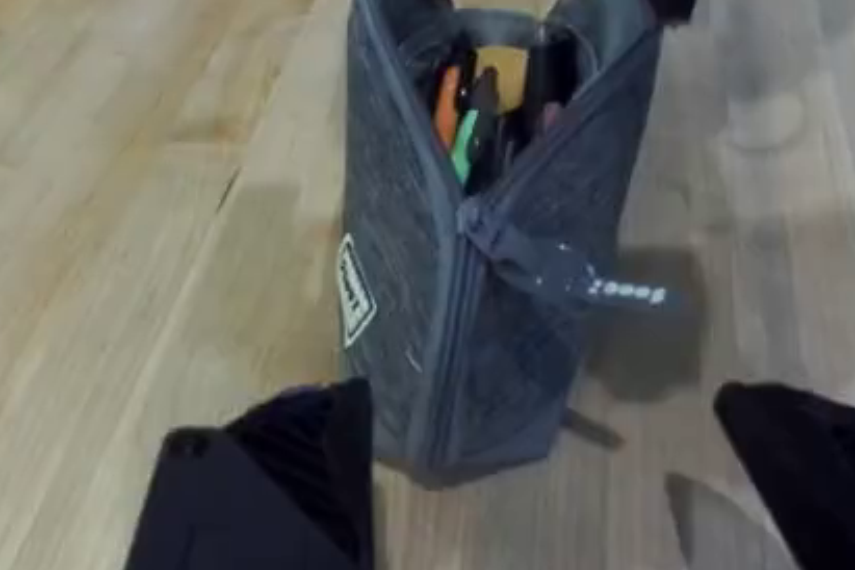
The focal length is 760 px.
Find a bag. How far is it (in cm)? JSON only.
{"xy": [433, 294], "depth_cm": 21.8}
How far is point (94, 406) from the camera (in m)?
0.297
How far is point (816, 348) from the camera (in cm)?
28.2
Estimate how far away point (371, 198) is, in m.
0.250
